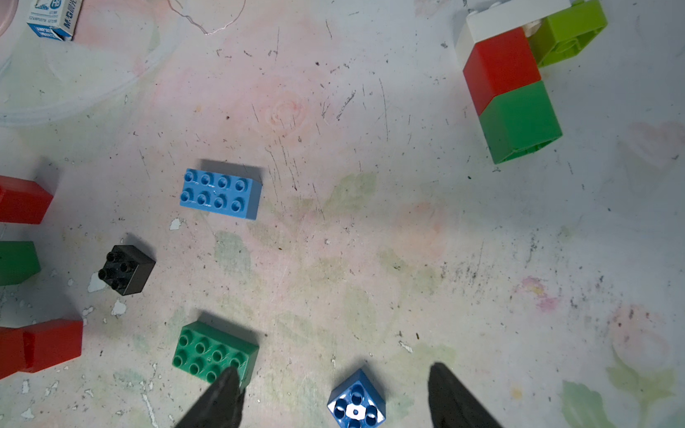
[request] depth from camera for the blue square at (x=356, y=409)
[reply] around 20.3 cm
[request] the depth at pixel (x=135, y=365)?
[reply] around 25.2 cm
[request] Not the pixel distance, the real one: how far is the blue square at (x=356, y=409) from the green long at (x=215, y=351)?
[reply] around 11.7 cm
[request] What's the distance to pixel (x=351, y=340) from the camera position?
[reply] around 22.8 cm
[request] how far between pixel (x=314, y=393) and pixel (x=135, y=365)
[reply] around 17.5 cm
